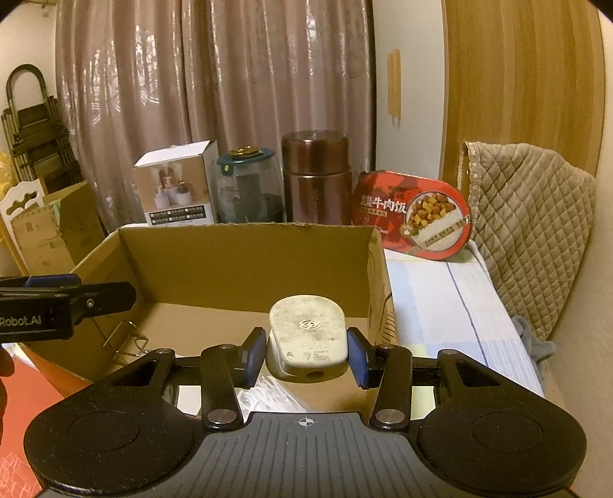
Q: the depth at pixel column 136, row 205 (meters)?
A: 1.499 m
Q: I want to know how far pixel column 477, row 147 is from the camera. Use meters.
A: 0.425 m
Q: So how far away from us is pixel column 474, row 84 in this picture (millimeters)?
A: 392 mm
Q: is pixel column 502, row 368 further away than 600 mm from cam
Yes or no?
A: no
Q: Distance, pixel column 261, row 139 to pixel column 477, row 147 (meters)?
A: 1.093 m
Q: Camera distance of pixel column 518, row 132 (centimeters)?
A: 42.4 cm
